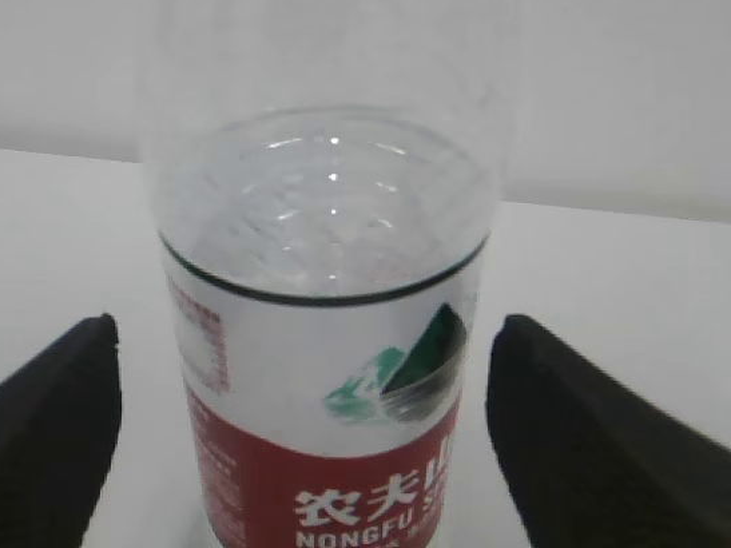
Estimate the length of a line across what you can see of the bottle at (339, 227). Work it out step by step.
Actual size ≈ 16.4 cm
Edge pixels: (158, 227), (489, 227)
Size in the image = 489 - 158 = 331 px
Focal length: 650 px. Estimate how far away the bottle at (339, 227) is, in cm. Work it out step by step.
Distance from the camera = focal length × actual size / size in the image = 650 × 16.4 / 331 = 32.2 cm
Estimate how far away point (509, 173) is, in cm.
35.7
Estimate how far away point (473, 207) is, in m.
0.34
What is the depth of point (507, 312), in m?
0.27
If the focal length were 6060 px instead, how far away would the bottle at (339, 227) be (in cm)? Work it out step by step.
Distance from the camera = focal length × actual size / size in the image = 6060 × 16.4 / 331 = 300.3 cm
